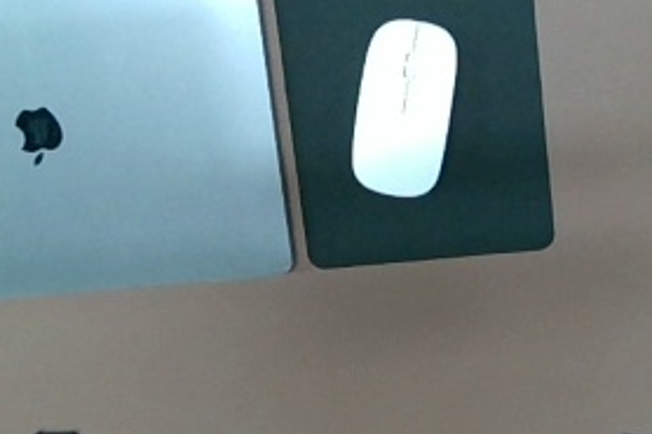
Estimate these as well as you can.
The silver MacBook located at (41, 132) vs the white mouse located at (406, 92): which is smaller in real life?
white mouse

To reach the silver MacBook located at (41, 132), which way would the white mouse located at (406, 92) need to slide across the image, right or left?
left

